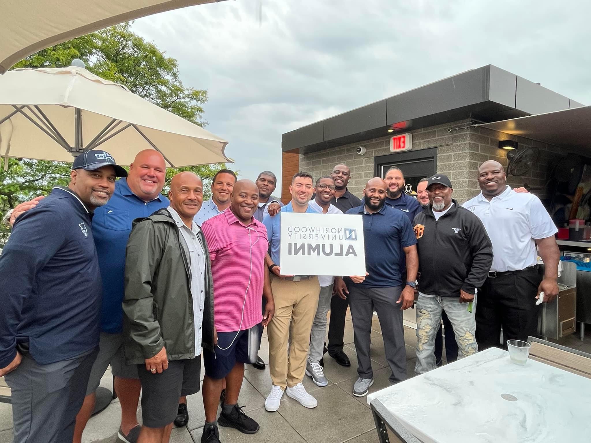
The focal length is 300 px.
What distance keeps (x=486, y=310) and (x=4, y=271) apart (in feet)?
12.3

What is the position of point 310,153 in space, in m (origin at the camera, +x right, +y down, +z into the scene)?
(0.41, -1.80, 8.06)

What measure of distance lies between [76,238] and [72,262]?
4.8 inches

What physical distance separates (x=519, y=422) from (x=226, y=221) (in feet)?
6.55

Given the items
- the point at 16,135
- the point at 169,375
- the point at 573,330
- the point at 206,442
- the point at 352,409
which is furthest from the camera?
the point at 573,330

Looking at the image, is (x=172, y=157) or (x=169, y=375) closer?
(x=169, y=375)

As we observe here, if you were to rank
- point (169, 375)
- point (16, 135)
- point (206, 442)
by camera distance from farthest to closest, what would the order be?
1. point (16, 135)
2. point (206, 442)
3. point (169, 375)

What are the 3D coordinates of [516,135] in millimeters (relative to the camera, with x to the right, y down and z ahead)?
(3709, -1444, 5074)

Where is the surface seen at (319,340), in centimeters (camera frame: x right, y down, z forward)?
(26, 132, 334)

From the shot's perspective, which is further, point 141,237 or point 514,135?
point 514,135

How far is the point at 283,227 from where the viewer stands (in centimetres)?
281

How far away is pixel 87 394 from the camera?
1993mm

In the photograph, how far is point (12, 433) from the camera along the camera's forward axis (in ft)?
7.74

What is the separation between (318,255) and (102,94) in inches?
81.5

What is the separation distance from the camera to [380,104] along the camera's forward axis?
547cm

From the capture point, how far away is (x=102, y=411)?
265 centimetres

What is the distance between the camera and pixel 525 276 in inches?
114

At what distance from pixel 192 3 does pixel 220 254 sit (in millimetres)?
1549

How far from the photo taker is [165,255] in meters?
1.74

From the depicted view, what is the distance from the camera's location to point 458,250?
2.80 metres

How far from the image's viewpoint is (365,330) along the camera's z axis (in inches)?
123

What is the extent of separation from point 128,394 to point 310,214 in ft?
6.68

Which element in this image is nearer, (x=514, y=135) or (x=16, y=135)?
(x=16, y=135)
